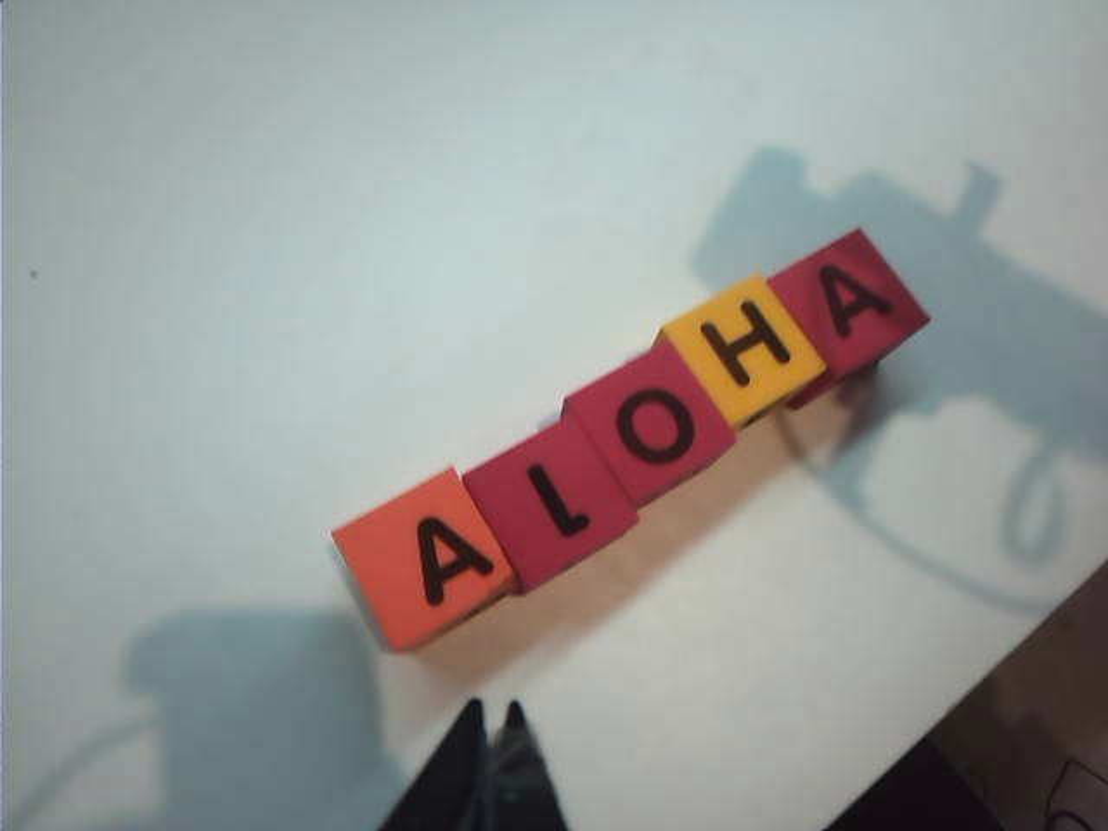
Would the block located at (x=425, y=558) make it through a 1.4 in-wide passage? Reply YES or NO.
NO
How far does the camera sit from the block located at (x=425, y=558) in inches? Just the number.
11.3
